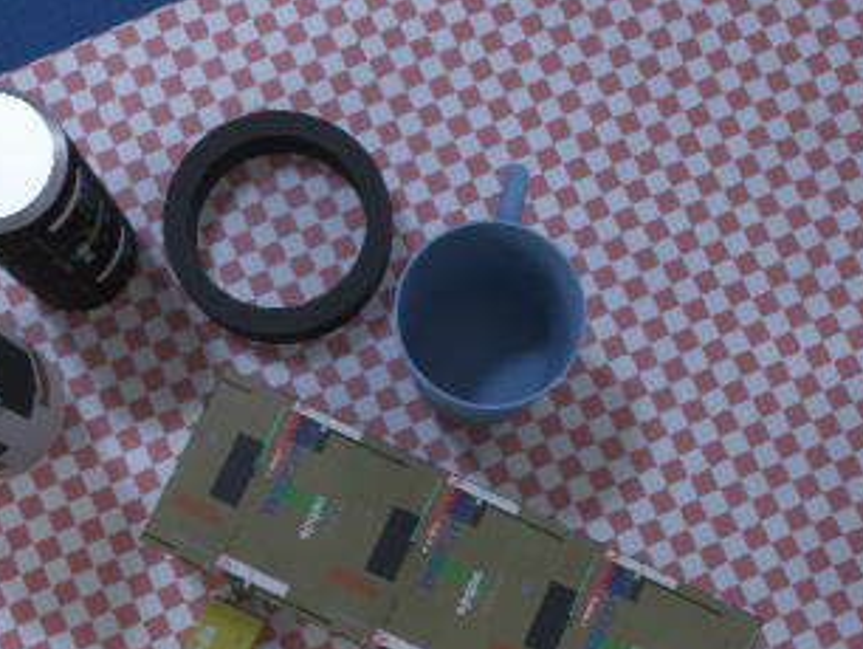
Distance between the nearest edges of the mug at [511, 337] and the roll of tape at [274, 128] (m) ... 0.021
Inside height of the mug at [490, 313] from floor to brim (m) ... 0.086
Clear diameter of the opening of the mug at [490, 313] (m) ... 0.070
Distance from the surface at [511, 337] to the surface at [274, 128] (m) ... 0.136
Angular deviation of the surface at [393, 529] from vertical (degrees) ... 90
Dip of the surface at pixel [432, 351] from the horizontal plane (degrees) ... 0
